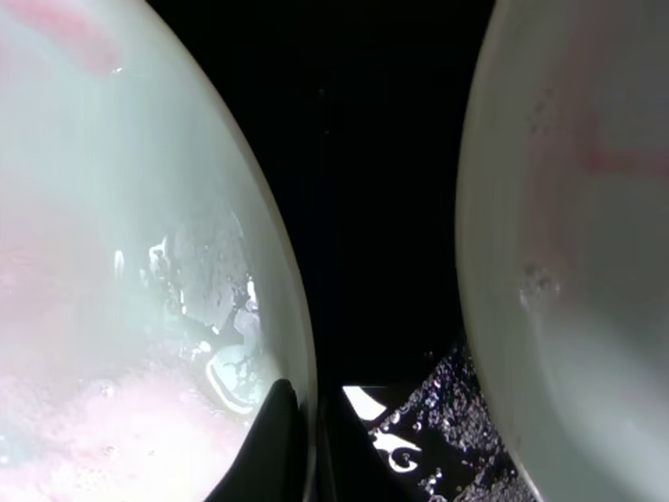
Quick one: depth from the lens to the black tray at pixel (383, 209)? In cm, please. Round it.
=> 10cm.
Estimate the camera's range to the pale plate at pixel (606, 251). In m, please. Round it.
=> 0.09m.
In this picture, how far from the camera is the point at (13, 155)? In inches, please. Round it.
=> 4in.
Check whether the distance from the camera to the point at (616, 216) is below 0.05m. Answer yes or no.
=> No.
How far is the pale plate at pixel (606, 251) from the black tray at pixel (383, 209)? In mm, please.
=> 44mm.
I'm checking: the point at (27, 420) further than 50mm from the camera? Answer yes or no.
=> Yes.
